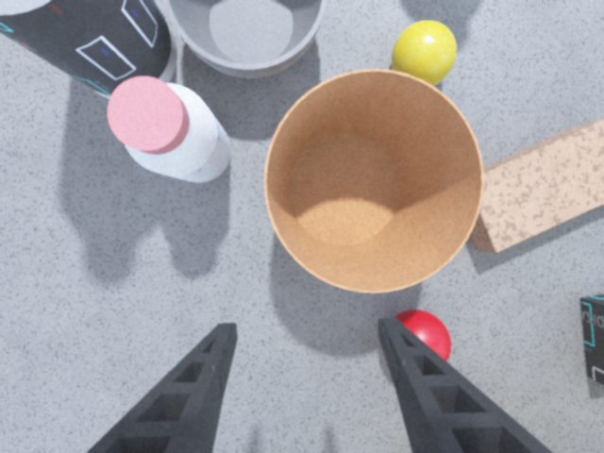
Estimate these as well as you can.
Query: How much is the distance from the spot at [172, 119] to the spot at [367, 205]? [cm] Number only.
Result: 14.7
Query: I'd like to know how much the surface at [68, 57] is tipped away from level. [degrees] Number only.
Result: 90
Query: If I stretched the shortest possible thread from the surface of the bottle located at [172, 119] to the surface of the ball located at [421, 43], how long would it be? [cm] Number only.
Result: 11.6
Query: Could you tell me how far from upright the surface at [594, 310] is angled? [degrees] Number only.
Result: 0
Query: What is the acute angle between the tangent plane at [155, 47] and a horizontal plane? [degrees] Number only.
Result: 90
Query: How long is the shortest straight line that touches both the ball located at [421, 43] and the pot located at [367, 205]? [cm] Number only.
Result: 3.4
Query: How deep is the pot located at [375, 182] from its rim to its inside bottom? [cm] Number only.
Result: 8.4
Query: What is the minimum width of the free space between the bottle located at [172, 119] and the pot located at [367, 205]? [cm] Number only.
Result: 3.0
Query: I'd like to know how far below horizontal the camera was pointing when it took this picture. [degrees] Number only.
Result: 85
